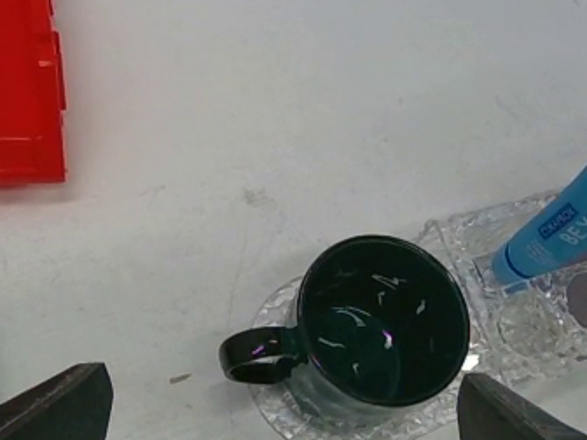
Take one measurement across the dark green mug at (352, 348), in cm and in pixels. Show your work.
Real size ≈ 10.2 cm
Edge pixels: (297, 399), (442, 267)
Size in the image = √((442 − 297)² + (399 − 267)²) = 196 px
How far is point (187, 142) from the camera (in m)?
0.45
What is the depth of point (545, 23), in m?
0.56
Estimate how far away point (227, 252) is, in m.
0.43
